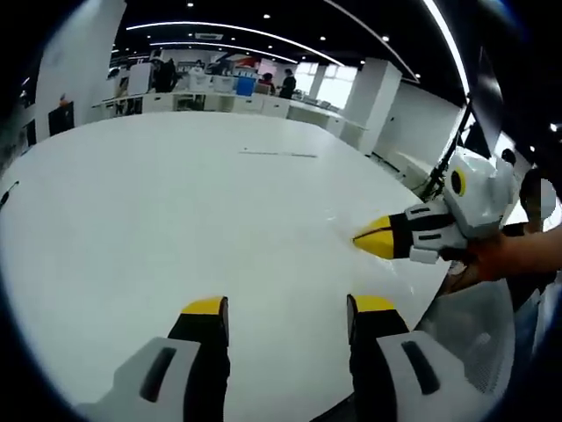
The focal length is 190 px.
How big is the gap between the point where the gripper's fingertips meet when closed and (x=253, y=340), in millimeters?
104

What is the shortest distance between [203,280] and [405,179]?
2657mm

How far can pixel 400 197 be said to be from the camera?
0.639 metres

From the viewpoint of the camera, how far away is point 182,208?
0.286 m

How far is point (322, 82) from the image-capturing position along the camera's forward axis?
5010 mm

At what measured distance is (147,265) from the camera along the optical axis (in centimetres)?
18.9

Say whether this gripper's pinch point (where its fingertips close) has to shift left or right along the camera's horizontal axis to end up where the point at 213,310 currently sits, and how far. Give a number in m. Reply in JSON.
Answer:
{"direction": "left", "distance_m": 0.037}

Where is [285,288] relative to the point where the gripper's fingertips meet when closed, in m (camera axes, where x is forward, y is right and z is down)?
(0.107, 0.003, 0.051)

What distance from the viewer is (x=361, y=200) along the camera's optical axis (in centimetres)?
49.8

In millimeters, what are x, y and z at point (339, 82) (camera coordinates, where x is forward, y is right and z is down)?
(4425, 1613, -3898)

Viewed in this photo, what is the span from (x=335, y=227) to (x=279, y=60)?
23.666ft

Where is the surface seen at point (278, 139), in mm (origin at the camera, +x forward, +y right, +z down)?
(727, -28, -300)

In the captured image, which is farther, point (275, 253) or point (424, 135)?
point (424, 135)

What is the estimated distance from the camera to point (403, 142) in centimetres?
371.5

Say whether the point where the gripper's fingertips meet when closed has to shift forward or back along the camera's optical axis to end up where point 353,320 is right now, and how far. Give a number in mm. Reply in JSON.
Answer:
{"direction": "back", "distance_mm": 45}

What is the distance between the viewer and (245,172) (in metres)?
0.438

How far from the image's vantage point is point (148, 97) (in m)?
1.326

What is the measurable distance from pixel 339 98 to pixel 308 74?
1.933 metres

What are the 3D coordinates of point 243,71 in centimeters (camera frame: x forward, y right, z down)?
(438.9, -128.5, -428.8)

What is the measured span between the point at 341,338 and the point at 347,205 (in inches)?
12.83

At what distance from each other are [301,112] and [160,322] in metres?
3.277

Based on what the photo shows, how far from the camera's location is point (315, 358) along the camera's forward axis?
0.162 metres

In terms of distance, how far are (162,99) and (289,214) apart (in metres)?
2.164

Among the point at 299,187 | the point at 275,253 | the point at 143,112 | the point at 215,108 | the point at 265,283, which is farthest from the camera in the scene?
the point at 215,108

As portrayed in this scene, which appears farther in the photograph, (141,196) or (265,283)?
(141,196)

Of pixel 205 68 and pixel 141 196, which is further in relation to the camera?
pixel 205 68

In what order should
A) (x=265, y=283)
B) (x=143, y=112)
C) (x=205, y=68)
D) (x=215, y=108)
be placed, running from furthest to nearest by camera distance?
(x=205, y=68) → (x=215, y=108) → (x=143, y=112) → (x=265, y=283)
